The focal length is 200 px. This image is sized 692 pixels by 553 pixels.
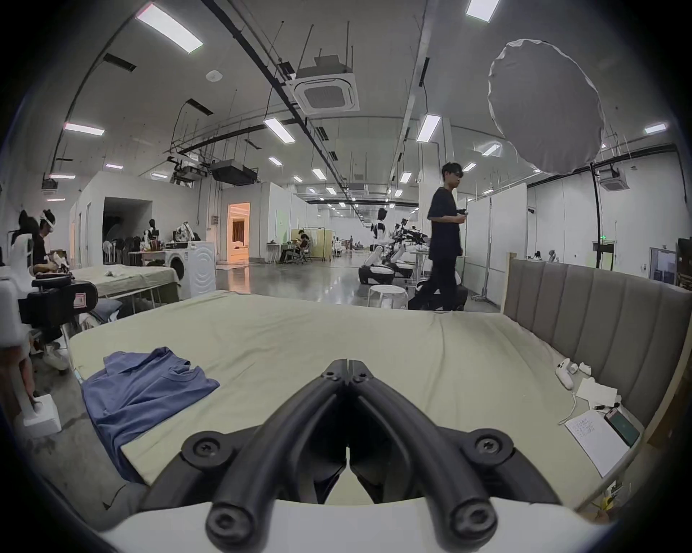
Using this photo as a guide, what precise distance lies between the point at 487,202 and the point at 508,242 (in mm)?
1001

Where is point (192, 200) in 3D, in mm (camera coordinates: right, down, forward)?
(-5983, -2989, 6202)

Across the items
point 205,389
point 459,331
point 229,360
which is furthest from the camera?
point 459,331

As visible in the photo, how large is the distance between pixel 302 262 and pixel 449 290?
20.332 ft

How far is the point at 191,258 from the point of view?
7.389ft

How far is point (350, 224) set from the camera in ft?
26.915

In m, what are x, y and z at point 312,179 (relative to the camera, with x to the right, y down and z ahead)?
(-1.461, -4.273, 8.328)

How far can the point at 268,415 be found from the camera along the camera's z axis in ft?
1.120

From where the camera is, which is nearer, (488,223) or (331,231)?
(488,223)

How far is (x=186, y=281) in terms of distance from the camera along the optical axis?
2.252 meters

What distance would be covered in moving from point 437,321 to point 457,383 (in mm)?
525

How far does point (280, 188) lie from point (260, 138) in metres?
2.409

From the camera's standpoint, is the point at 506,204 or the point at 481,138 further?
the point at 481,138

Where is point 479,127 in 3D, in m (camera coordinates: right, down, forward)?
(4.609, -5.177, 4.839)

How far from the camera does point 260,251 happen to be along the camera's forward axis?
7.386m

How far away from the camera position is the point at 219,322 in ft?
2.550

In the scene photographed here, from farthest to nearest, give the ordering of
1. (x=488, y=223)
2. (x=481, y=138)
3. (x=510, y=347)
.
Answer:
(x=481, y=138)
(x=488, y=223)
(x=510, y=347)

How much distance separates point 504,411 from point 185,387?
75.0cm

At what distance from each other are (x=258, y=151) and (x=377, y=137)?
5.340m

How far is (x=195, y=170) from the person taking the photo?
5397 millimetres

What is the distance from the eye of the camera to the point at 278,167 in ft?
26.915

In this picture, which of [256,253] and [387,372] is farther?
[256,253]

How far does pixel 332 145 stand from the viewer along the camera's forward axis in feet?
24.465
